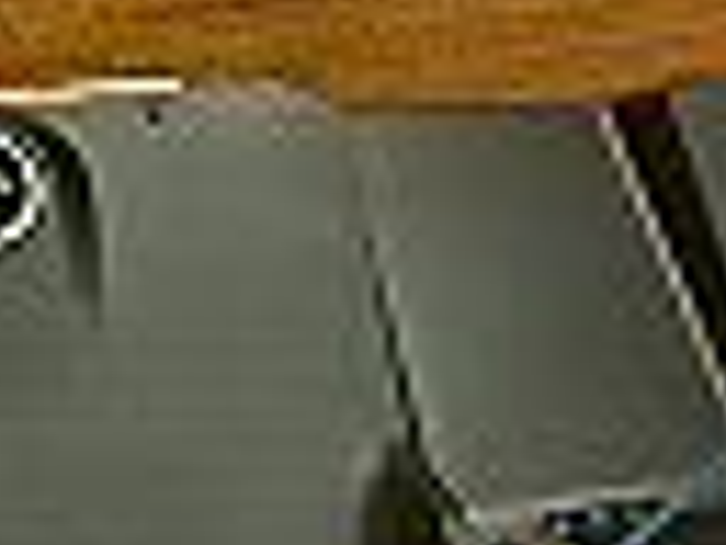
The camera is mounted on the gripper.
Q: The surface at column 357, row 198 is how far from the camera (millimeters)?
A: around 498 mm
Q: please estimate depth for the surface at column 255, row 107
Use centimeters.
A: around 51.2 cm
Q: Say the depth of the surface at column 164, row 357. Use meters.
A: around 0.444 m
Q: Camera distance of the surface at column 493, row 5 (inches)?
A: around 26.6 in
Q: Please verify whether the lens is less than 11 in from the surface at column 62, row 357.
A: no
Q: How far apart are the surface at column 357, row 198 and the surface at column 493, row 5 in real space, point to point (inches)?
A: around 9.5 in
